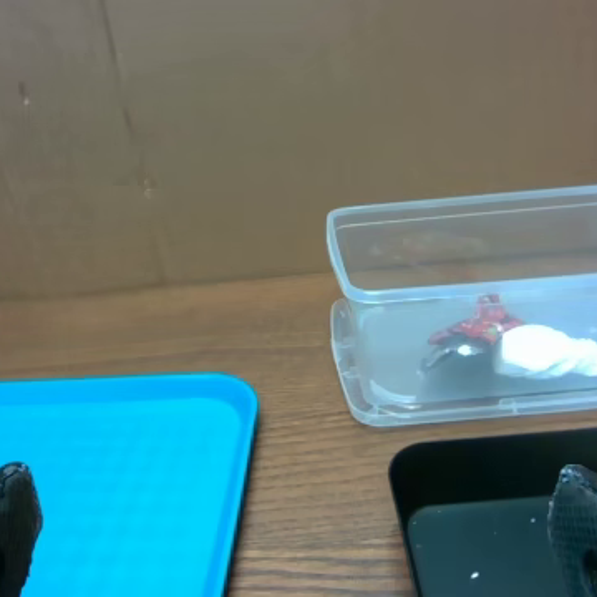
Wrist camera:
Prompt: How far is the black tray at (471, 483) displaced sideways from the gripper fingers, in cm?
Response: 10.2cm to the right

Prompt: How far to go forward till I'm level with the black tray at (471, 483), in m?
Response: Roughly 0.165m

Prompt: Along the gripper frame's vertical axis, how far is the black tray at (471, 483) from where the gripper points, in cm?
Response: 15.5cm down

